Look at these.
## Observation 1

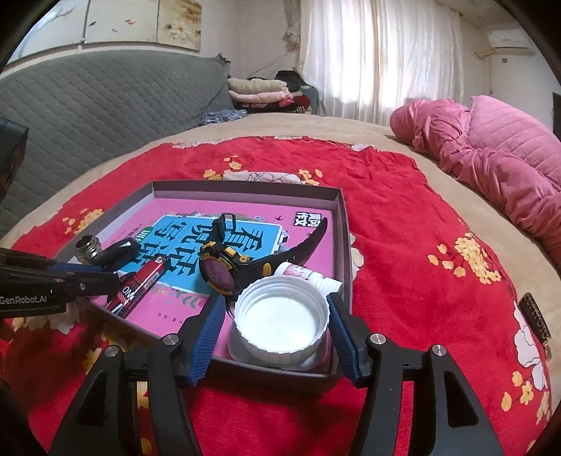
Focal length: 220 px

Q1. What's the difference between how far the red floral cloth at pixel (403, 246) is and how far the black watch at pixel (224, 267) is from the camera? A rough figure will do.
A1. 7 cm

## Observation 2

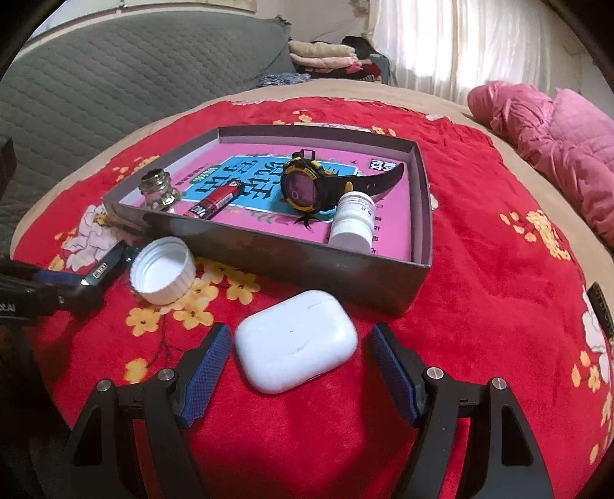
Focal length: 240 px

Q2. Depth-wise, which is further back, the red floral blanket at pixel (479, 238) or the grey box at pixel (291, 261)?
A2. the red floral blanket

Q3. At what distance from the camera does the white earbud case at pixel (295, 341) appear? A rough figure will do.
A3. 10 cm

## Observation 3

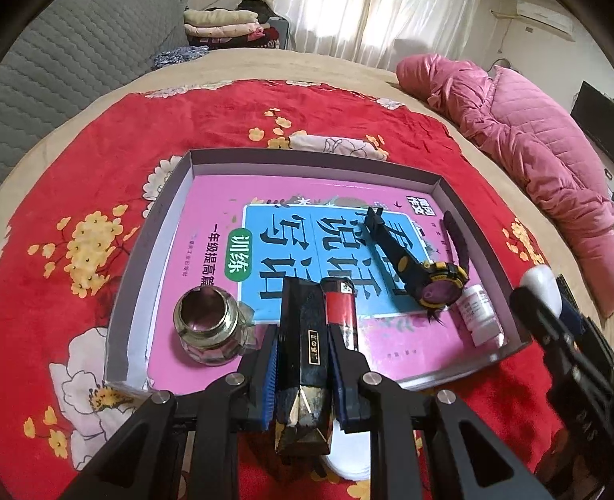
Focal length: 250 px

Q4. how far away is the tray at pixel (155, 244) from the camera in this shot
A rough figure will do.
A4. 16 cm

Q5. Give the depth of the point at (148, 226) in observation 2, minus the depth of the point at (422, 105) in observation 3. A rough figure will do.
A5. -57 cm

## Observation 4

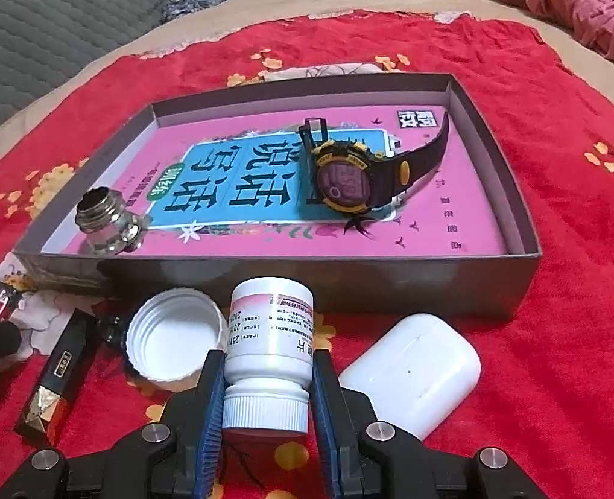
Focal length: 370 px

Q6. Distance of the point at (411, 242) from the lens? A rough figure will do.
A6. 19 cm

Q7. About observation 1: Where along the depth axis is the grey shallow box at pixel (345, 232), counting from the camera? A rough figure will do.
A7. 19 cm

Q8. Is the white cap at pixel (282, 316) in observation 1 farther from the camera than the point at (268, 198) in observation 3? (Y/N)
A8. N

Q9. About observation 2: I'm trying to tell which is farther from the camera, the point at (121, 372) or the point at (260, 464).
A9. the point at (121, 372)

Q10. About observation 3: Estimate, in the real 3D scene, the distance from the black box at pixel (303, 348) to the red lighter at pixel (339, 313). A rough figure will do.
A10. 6 cm

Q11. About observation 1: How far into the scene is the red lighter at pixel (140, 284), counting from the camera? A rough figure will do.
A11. 15 cm

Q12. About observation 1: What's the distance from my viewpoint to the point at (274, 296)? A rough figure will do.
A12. 12 cm

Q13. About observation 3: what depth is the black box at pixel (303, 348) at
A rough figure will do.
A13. 10 cm

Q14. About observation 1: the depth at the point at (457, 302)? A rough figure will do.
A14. 14 cm

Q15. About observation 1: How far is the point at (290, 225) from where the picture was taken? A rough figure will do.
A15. 24 cm

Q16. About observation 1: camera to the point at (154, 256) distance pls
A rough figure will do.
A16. 18 cm

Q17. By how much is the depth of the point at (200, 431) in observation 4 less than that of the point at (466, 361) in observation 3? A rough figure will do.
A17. 7 cm

